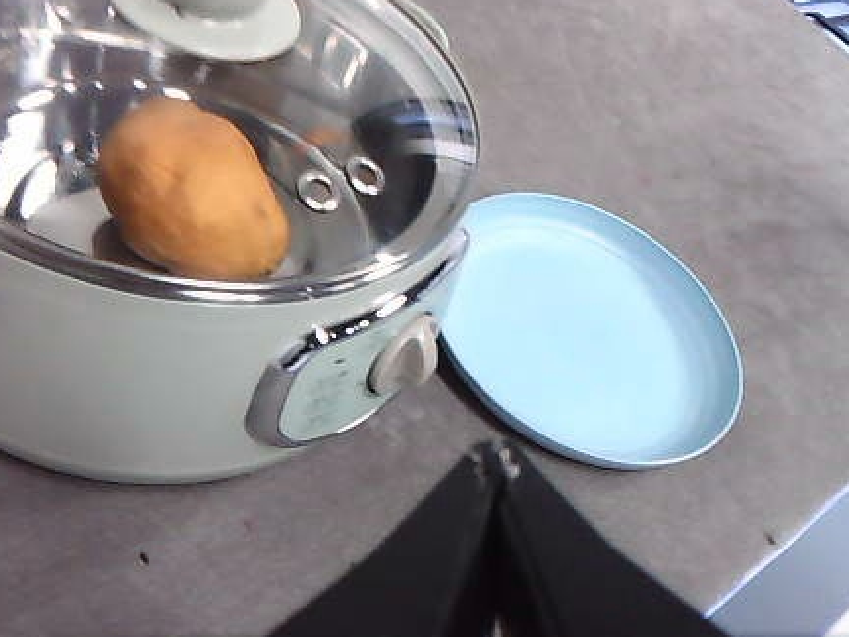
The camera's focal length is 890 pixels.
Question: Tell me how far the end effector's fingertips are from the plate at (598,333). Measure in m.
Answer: The plate at (598,333) is located 0.417 meters from the end effector's fingertips.

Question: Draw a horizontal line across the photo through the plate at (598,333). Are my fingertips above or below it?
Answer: In the photo, the fingertips are below the plate at (598,333).

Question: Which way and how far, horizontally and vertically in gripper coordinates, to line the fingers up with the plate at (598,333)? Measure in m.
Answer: The in-plane displacement from the gripper axis to the plate at (598,333) amounts to 0.064 meters right and 0.144 meters down.

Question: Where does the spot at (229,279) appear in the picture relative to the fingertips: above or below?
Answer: In the picture, the spot at (229,279) is above the fingertips.

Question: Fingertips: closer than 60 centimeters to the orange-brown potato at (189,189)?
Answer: yes

